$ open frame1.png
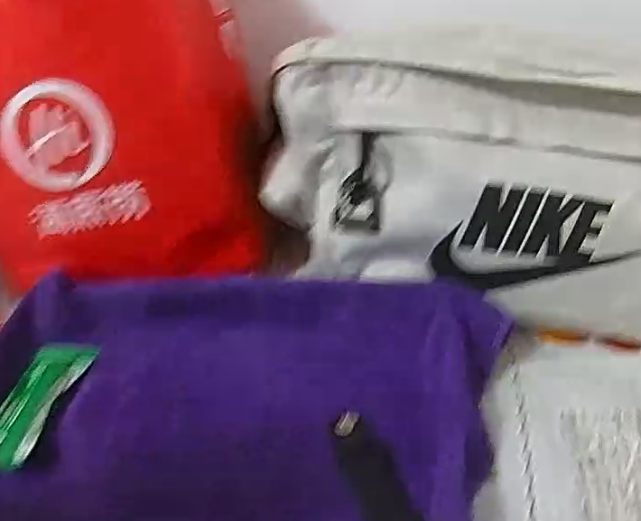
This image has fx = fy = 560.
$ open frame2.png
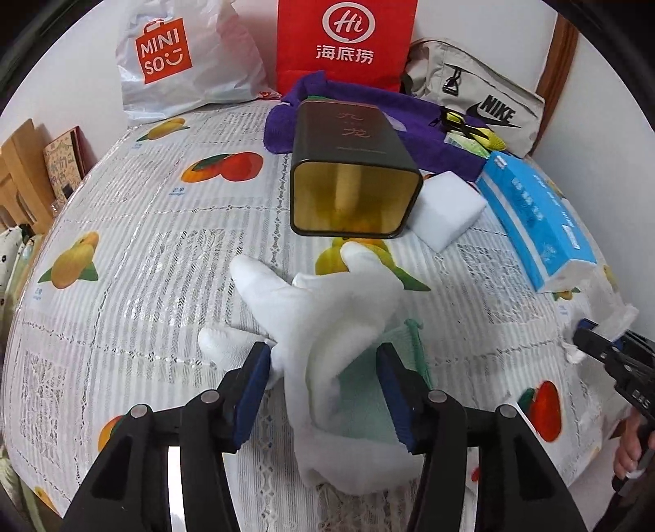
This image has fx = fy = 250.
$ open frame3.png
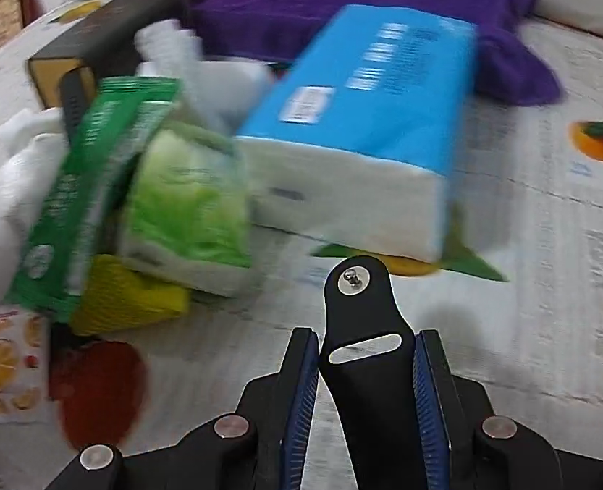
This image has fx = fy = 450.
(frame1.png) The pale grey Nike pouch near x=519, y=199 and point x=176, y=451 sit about 251 millimeters from each other.
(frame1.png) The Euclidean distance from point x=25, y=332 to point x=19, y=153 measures 142 millimeters.
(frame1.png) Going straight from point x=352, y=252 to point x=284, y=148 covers 96 millimeters.
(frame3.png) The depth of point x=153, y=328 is 189 millimeters.
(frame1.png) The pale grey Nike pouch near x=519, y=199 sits 317 millimeters from the camera.
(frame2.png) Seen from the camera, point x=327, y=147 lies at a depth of 132 millimeters.
